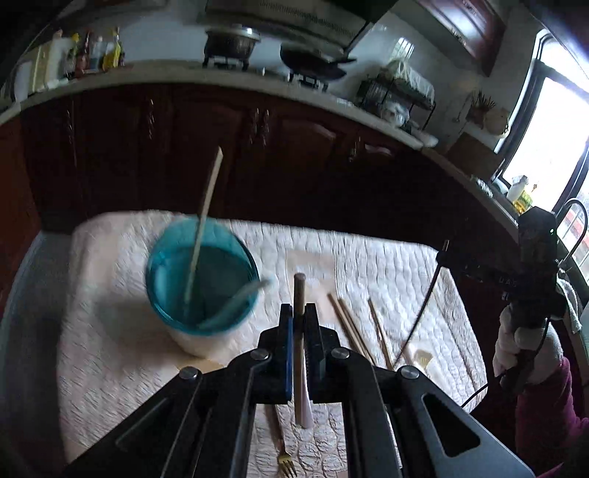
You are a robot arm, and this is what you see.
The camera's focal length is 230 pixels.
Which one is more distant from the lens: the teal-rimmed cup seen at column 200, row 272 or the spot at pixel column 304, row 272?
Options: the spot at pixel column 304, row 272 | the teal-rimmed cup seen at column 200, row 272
the spot at pixel column 304, row 272
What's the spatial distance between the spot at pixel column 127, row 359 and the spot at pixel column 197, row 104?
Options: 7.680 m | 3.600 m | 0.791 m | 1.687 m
0.791 m
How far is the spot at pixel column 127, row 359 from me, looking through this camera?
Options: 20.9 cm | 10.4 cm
20.9 cm
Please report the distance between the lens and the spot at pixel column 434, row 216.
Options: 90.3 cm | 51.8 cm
90.3 cm
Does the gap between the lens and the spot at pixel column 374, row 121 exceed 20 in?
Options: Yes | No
Yes
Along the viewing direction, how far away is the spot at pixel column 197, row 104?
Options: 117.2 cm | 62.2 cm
62.2 cm
